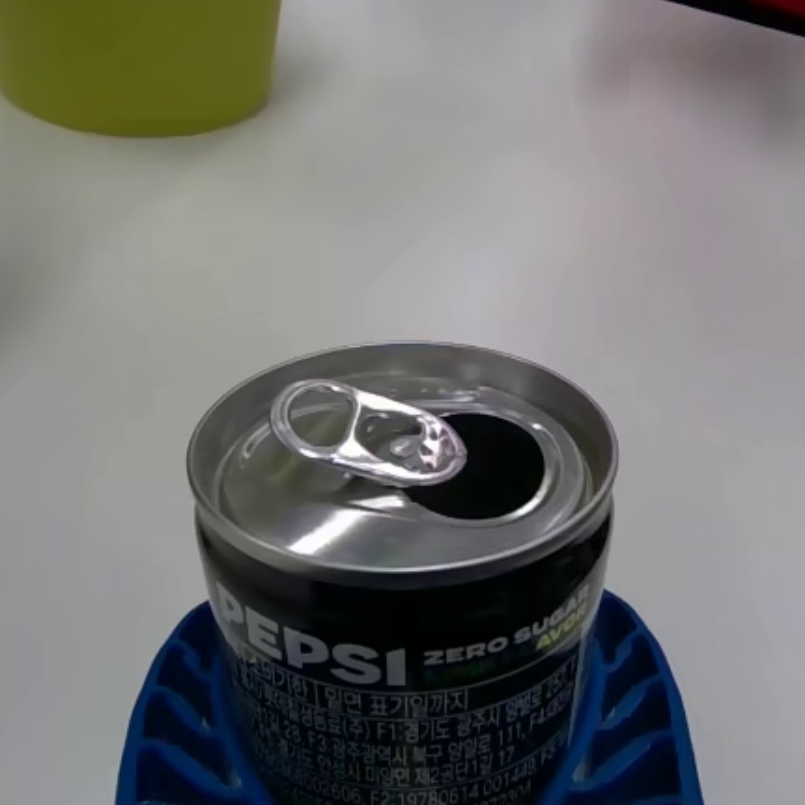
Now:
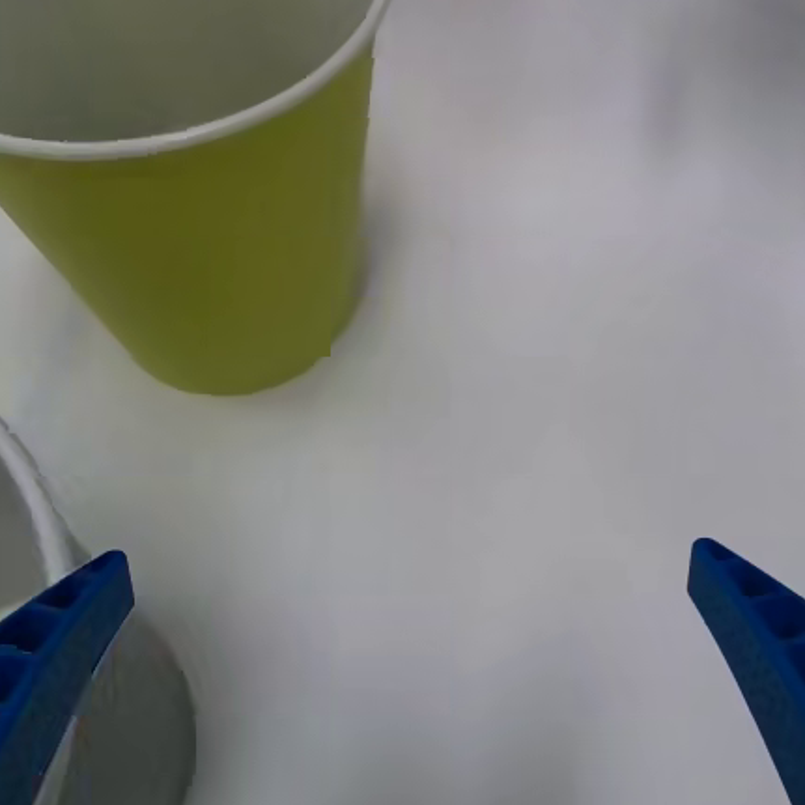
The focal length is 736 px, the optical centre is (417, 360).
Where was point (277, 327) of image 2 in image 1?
[162, 9]
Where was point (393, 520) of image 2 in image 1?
[246, 248]
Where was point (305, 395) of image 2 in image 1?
[183, 150]
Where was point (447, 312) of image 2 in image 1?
[360, 130]
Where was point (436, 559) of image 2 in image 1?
[287, 285]
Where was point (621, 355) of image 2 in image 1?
[541, 188]
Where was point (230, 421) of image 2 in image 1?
[89, 151]
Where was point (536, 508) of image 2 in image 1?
[422, 270]
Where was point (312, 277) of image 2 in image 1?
out of view
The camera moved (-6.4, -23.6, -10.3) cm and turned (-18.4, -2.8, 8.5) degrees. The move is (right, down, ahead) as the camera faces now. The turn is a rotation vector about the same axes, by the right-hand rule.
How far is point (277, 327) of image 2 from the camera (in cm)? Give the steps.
Same point in image 1: (162, 9)
Lens distortion: small
Corrected for the turn = (162, 9) rotated by (18.4, 2.8, -8.5) degrees = (68, -281)
Disparity in y = -281 − 327 = -608 px
Pixels from centre = -281 − 360 = -641 px
Depth = (focal length × move down − pixels from centre × move ahead) ÷ disparity = (736 × (-23.6) − (-641) × (-10.3)) ÷ (-608) = (-17369.6 − 6602.3) ÷ (-608) = -23971.9 ÷ (-608) = 39.4 cm
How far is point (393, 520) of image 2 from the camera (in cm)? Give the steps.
Same point in image 1: (246, 248)
Lens distortion: small
Corrected for the turn = (246, 248) rotated by (18.4, 2.8, -8.5) degrees = (234, 16)
Disparity in y = 16 − 520 = -504 px
Pixels from centre = 16 − 360 = -344 px
Depth = (focal length × move down − pixels from centre × move ahead) ÷ disparity = (736 × (-23.6) − (-344) × (-10.3)) ÷ (-504) = (-17369.6 − 3543.2) ÷ (-504) = -20912.8 ÷ (-504) = 41.5 cm
